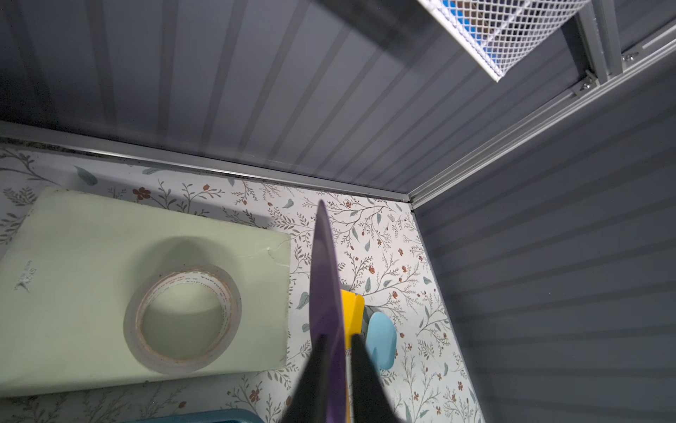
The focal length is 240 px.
> Estimate the camera's range to the tape roll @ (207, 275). (Unit: centimeters)
25.9
> Tell me whether the jaws would still fall short of the purple blade once pushed 2cm along their axis. Yes or no?
No
> I'm aiming for the tape roll: left or right from here?
left
> lateral offset of the purple blade from the gripper fingers in centimeters? Use signs: + is right.
-0.5
